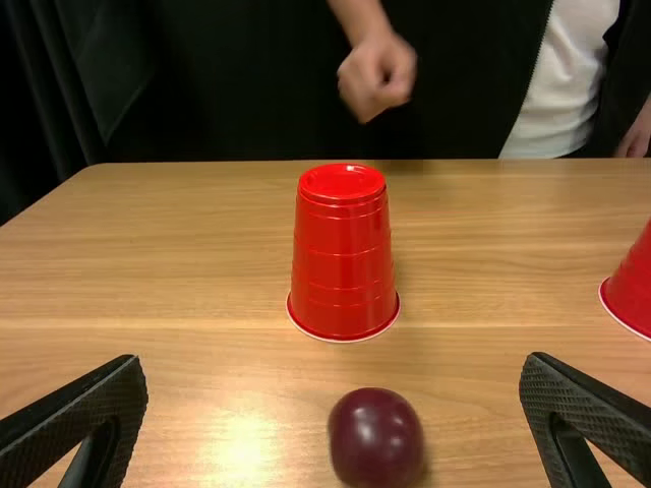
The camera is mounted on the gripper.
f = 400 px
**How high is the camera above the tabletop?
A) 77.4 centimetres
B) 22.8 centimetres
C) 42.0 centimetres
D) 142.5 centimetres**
B

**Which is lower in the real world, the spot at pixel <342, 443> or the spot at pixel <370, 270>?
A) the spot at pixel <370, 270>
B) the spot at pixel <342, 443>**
B

